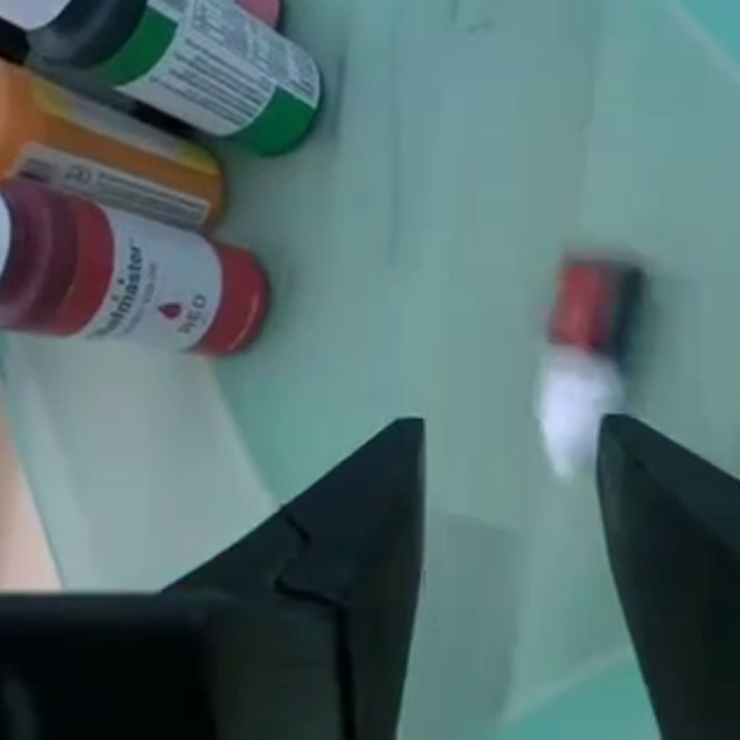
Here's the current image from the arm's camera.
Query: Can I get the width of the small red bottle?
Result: approximately 0.019 m
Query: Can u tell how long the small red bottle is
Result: approximately 0.052 m
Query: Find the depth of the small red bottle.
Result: approximately 0.184 m
